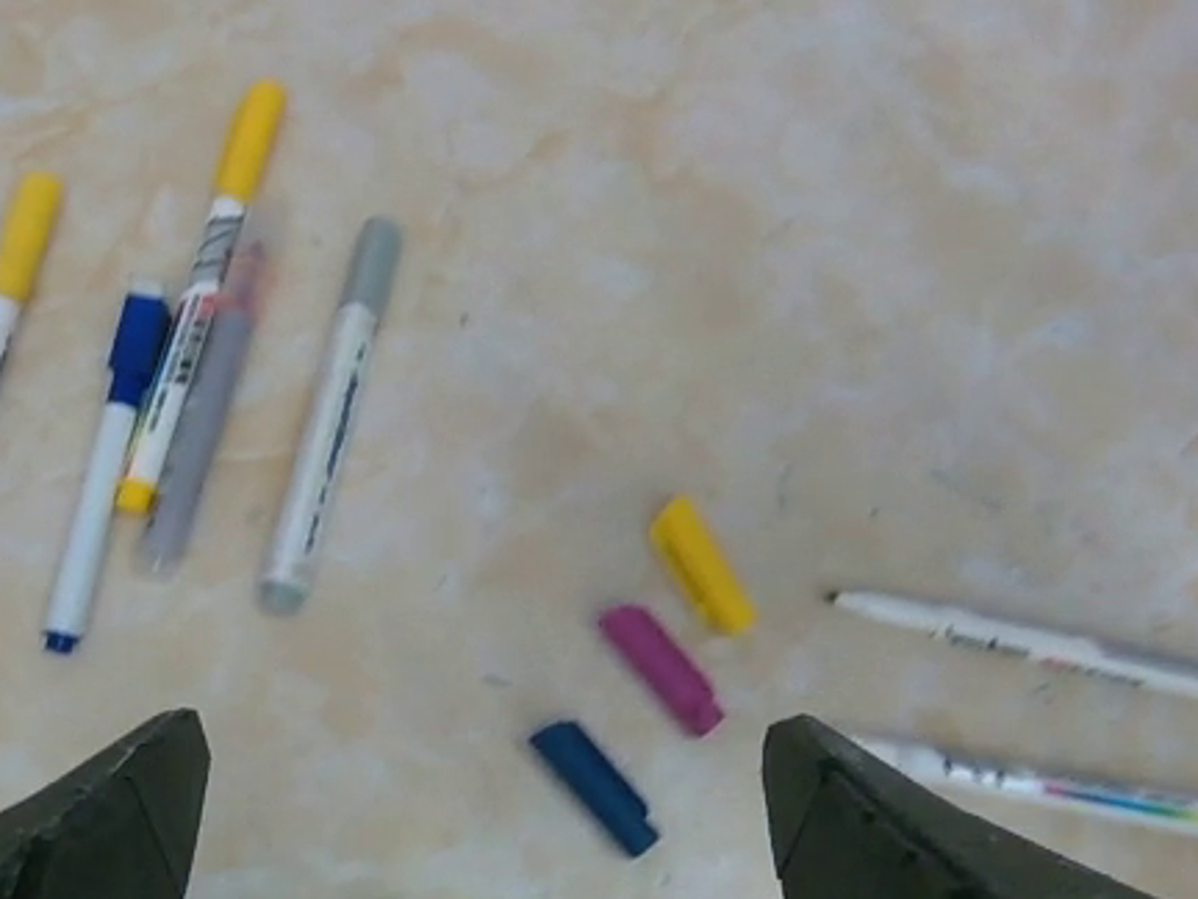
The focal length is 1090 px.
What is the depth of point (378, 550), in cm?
30.7
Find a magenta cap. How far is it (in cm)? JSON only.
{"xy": [658, 667], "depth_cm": 29.5}
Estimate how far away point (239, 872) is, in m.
0.283
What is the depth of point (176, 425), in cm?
30.4
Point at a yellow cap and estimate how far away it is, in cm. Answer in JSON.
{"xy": [697, 564], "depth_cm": 30.2}
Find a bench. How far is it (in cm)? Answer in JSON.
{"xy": [913, 190], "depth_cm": 34.9}
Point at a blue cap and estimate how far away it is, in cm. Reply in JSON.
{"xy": [597, 786], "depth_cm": 28.5}
